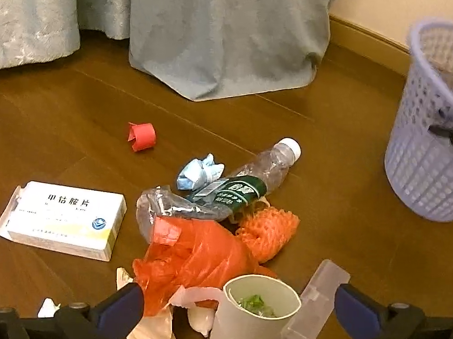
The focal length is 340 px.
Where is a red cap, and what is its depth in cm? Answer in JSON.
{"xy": [141, 136], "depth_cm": 40.9}
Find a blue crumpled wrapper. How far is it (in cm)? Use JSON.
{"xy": [199, 169], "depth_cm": 37.6}
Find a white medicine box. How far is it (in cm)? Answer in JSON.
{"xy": [64, 218], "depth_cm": 32.0}
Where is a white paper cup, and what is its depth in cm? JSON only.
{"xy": [253, 319], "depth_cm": 20.7}
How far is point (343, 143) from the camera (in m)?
0.507
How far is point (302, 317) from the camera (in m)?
0.255
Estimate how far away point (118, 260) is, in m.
0.326
